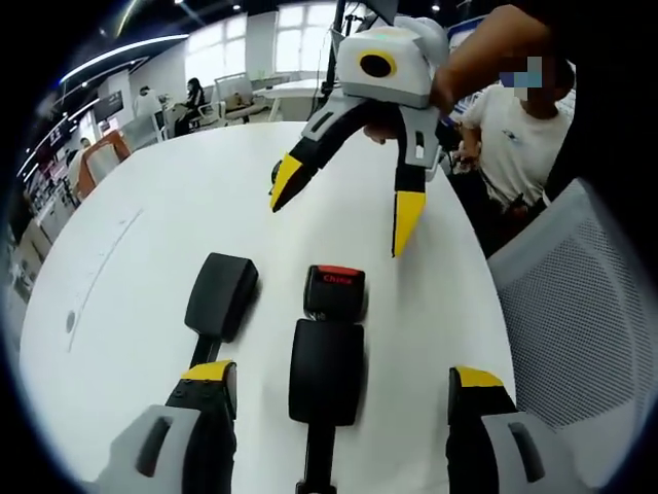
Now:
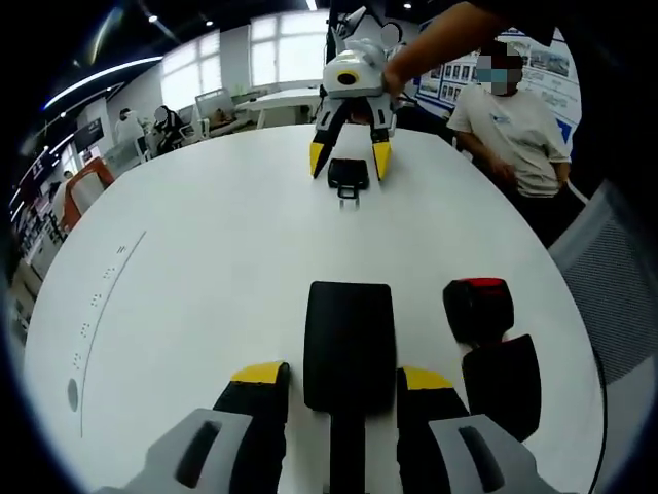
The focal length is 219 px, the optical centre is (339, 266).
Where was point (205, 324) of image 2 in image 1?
[160, 270]
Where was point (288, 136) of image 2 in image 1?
[272, 132]
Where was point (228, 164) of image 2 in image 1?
[214, 156]
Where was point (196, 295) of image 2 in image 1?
[161, 253]
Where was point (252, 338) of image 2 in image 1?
[181, 280]
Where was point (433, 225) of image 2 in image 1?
[344, 219]
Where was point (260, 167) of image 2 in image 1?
[235, 161]
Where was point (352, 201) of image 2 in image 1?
hidden
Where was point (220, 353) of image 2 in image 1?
[162, 287]
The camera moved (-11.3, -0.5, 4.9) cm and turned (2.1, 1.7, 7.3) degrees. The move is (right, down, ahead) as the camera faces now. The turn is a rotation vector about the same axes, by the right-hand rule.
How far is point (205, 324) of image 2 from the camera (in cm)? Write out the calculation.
Same point in image 1: (160, 270)
Lens distortion: too large to triangulate
Depth ≈ 13.8 cm
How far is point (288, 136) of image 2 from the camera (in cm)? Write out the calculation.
Same point in image 1: (272, 132)
Lens distortion: too large to triangulate
Depth ≈ 43.0 cm
